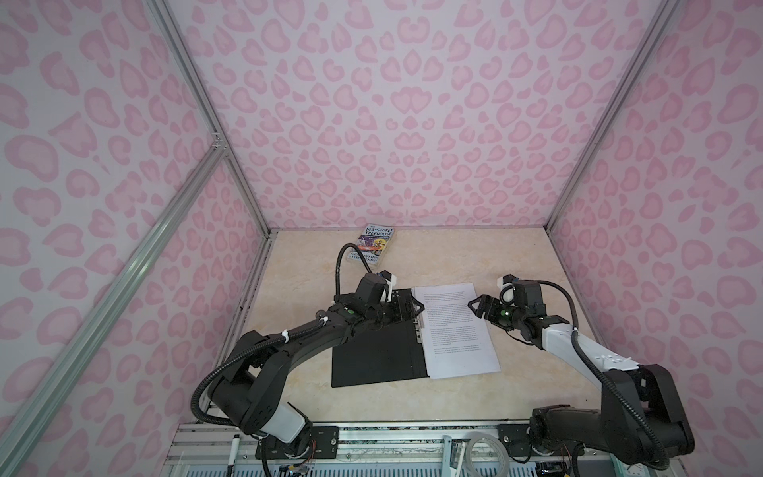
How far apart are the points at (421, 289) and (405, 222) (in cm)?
33.8
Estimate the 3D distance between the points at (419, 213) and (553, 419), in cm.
81.9
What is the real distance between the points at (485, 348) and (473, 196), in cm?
57.2
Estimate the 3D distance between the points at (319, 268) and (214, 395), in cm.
67.6
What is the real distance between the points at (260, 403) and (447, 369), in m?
0.561
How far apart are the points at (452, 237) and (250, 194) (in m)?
0.797
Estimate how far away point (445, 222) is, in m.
1.271
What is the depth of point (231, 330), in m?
1.002
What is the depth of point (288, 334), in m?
0.521
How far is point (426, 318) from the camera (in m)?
0.972
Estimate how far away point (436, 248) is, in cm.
117.8
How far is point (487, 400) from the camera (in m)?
0.818
